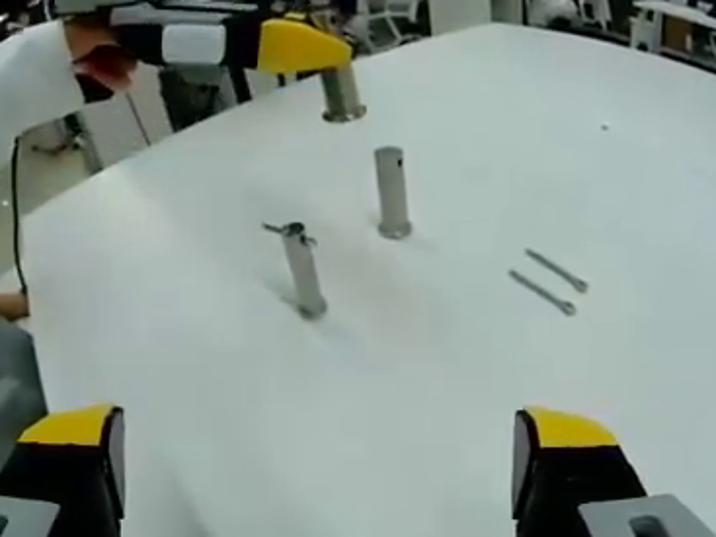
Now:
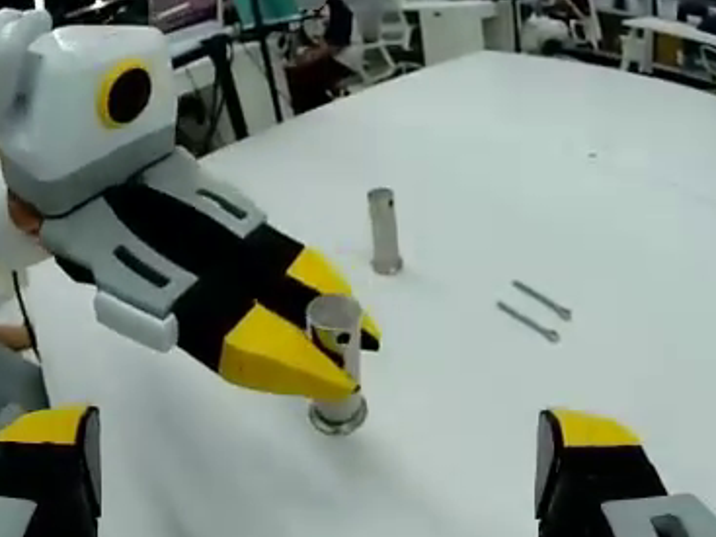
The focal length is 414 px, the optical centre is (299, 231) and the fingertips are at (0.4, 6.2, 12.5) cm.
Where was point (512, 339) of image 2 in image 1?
[525, 311]
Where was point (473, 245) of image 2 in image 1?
[484, 211]
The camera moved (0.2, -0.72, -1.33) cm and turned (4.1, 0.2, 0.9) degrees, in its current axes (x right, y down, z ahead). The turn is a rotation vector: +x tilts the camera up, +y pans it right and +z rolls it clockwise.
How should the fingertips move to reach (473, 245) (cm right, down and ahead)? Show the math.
Match in image 1: (484, 211)
Lens distortion: small
Corrected for the turn = (484, 211) rotated by (-4.1, -0.2, -0.9) degrees = (482, 238)
Shift in x = 482 − 473 = 9 px, too small to triangulate
Estimated depth ≈ 32.0 cm
Right of the camera ≈ 14.3 cm
Down from the camera ≈ 1.1 cm
From the fingertips = (right, down, depth) − fingertips = (14.3, 1.1, 32.0) − (0.4, 6.2, 12.5) = (13.9, -5.1, 19.5) cm
Is that point where the fingertips would close? no
